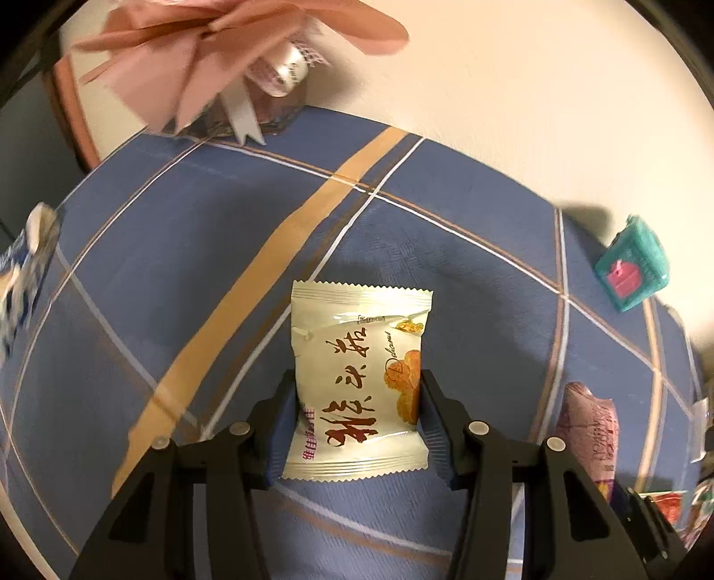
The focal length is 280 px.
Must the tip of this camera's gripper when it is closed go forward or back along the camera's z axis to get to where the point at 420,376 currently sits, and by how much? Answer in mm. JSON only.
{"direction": "back", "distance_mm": 25}

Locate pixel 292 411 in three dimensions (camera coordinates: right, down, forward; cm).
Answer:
(-2.3, 3.9, 9.4)

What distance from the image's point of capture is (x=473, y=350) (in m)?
0.161

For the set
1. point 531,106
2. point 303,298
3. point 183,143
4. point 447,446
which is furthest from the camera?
point 183,143

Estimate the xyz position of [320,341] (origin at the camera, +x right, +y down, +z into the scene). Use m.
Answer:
(-0.014, 0.014, 0.106)

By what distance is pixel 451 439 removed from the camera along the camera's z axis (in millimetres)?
72

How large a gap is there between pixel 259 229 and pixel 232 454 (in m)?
0.162

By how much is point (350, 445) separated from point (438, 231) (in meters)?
0.169

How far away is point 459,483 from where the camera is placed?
61 mm

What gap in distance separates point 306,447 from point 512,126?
333 mm

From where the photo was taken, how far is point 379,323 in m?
0.111

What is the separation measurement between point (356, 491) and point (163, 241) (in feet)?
0.725

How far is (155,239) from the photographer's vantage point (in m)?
0.176

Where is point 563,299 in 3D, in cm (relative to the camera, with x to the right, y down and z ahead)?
(18.1, -0.6, 18.8)

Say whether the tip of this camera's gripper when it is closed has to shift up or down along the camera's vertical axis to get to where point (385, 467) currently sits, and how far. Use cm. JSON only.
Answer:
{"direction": "down", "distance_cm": 2.8}

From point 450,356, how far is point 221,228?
0.185 metres

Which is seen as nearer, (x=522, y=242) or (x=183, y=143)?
(x=522, y=242)

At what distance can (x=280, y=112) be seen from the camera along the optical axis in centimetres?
25.2

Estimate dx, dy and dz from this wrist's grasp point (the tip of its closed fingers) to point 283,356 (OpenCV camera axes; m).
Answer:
(-0.041, -0.007, 0.018)

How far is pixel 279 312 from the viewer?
160 millimetres

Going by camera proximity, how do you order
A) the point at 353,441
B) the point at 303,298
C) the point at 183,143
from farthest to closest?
the point at 183,143 > the point at 303,298 > the point at 353,441

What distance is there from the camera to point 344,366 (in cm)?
10.2

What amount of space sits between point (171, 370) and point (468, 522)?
0.165 meters

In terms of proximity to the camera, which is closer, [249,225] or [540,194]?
[249,225]

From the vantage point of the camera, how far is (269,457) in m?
0.068

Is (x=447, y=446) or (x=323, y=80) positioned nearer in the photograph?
(x=447, y=446)

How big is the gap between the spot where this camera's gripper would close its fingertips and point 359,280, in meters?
0.068
